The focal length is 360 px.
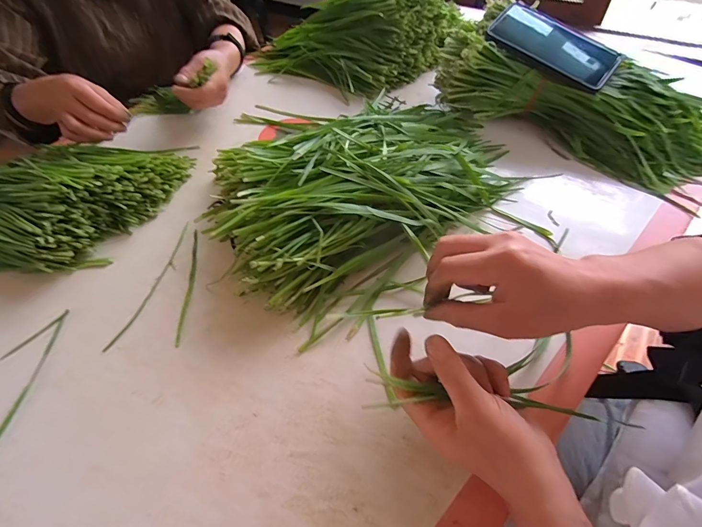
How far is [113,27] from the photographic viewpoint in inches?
26.98

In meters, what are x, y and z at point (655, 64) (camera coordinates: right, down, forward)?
(1.634, -1.064, 1.917)

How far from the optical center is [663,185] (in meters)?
0.433

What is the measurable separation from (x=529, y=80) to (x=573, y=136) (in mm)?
95

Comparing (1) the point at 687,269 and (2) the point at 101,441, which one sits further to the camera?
(2) the point at 101,441

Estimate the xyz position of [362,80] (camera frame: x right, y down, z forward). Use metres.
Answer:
(0.020, -0.306, 0.599)

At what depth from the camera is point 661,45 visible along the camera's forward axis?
1817 millimetres

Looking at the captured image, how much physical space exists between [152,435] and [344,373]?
173mm

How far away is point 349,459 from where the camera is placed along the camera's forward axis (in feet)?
0.938

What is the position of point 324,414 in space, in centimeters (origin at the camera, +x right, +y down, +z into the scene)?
(-2.2, 13.0, 30.8)

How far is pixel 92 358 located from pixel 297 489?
240 mm

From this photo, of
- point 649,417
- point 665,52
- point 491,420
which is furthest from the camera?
point 665,52

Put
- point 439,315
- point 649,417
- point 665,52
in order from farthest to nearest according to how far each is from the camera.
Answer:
1. point 665,52
2. point 649,417
3. point 439,315

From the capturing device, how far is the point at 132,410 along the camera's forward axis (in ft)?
1.055

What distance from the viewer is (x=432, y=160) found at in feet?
1.342

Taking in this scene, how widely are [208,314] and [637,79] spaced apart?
0.595 meters

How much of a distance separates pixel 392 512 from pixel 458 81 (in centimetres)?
50.8

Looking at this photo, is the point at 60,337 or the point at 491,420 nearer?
the point at 491,420

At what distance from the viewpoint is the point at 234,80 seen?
69.1 cm

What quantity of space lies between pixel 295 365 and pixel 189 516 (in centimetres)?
13.6

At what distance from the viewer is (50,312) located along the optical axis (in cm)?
39.0

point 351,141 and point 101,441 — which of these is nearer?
point 101,441

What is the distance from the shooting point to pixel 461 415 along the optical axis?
24.0 centimetres
